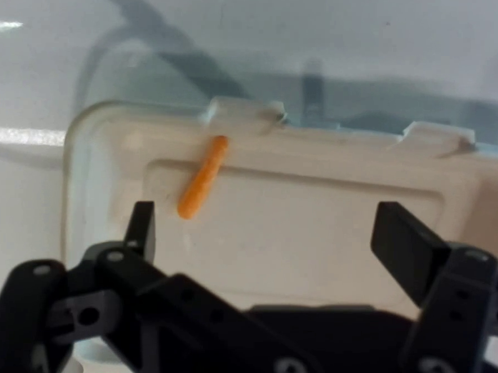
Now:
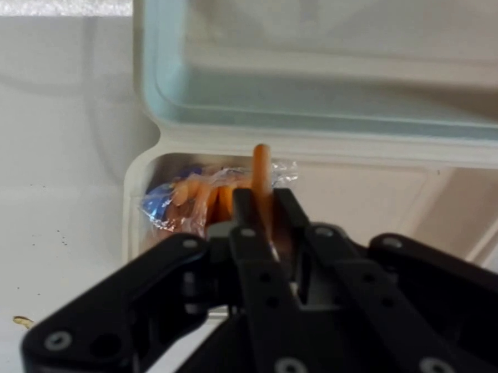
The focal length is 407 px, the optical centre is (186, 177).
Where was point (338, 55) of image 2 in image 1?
[250, 293]
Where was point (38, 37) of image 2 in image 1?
out of view
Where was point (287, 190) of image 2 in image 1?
on the gripper
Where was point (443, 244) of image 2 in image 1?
out of view
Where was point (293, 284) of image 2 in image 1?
on the gripper
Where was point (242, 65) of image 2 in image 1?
hidden
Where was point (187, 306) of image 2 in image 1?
on the gripper
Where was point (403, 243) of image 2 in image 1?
on the gripper
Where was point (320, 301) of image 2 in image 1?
on the gripper
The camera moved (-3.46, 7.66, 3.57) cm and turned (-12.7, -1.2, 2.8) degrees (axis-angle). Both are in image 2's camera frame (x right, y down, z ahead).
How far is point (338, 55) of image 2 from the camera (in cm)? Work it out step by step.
Same point in image 1: (250, 293)
Lens distortion: small
Without the rotation = (250, 293) rotated by (12.7, 1.2, -2.8) degrees = (260, 197)
Disparity in y = 197 - 55 = 142 px
Pixels from centre = 197 - 177 = 20 px
Depth = (focal length * move down - pixels from centre * move ahead) / disparity = (407 * 7.66 - 20 * 3.57) / 142 = (3117.62 - 71.4) / 142 = 3046.22 / 142 = 21.5 cm
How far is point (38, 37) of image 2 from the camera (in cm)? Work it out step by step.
Same point in image 1: out of view, so can't triangulate
Depth by eye: about 20.8 cm
